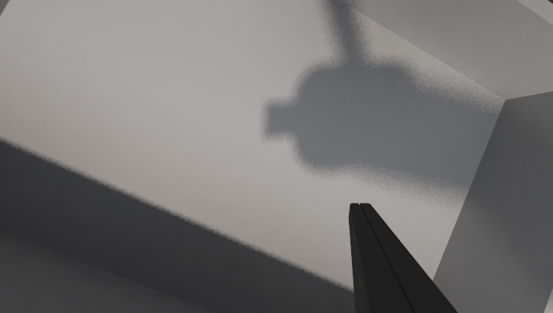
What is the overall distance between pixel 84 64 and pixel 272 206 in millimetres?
115

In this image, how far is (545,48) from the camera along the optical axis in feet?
0.566

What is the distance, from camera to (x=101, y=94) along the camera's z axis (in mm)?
185

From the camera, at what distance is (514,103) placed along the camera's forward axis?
0.736 ft

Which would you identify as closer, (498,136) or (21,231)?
(21,231)

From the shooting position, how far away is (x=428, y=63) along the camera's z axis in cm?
22.2

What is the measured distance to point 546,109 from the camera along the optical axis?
0.200 metres

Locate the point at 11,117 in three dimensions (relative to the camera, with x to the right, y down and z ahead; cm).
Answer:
(-12.1, -1.8, 17.7)

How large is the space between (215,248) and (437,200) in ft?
0.426

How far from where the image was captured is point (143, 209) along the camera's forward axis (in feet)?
0.619

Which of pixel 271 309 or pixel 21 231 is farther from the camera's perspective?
pixel 271 309

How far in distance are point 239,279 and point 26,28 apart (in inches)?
6.19

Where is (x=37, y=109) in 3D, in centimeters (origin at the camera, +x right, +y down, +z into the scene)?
(-11.1, -2.1, 17.9)

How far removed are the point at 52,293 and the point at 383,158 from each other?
0.550 ft

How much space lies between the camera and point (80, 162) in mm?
183

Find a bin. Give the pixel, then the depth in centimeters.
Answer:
(265, 145), 20.2 centimeters

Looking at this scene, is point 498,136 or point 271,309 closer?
point 271,309

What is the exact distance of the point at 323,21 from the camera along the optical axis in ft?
0.684
